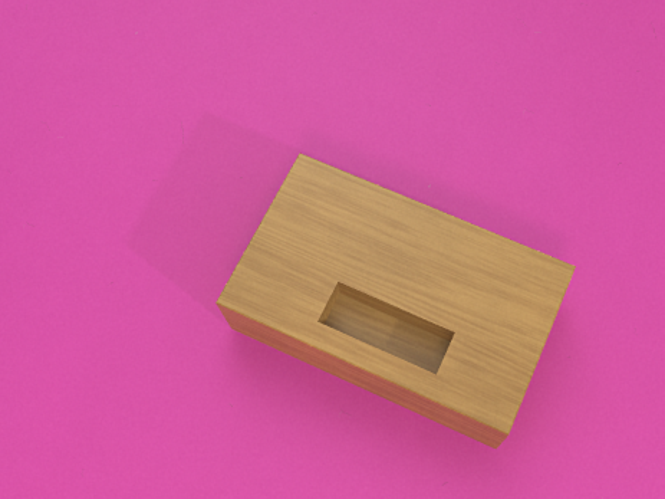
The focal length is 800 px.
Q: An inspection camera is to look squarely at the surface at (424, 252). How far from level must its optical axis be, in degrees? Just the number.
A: 90
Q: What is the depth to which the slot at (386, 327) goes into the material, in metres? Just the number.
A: 0.014
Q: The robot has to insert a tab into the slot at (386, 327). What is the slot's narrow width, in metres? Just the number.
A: 0.018
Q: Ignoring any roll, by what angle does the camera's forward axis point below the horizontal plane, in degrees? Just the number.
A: 67
